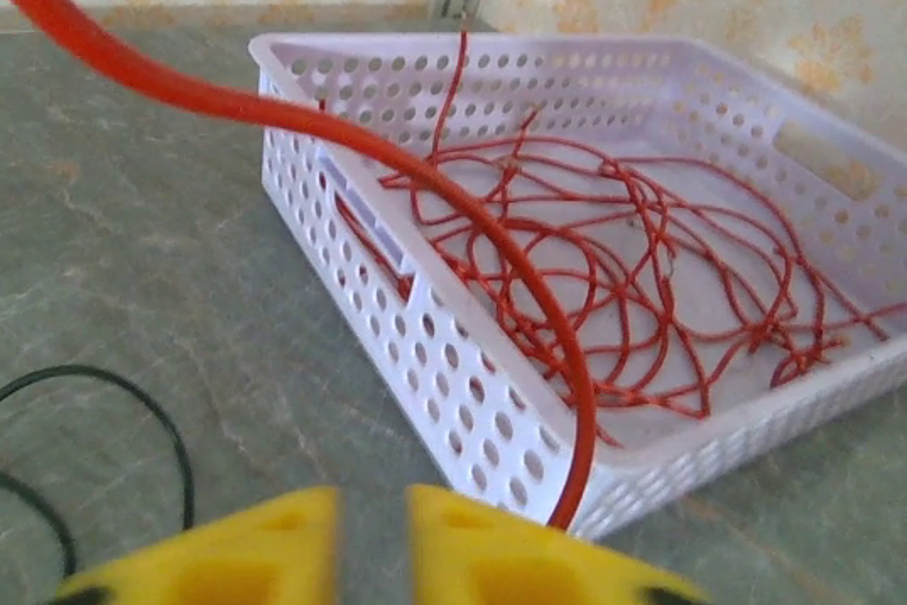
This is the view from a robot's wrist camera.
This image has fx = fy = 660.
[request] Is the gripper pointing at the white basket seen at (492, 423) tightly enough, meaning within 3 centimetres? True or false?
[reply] false
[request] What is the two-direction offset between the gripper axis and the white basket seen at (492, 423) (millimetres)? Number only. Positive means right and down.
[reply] [36, 58]
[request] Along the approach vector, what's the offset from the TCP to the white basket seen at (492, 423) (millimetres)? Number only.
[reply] 93
